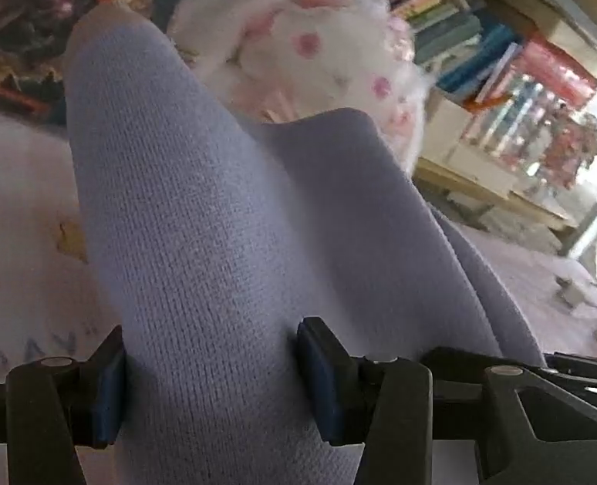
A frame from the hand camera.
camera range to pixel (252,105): 40.2 cm
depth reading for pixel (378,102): 41.1 cm
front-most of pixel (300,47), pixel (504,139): pixel (300,47)
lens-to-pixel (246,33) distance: 38.8 cm
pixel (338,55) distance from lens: 39.0 cm
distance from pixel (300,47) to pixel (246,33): 4.0 cm
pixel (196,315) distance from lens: 12.8 cm
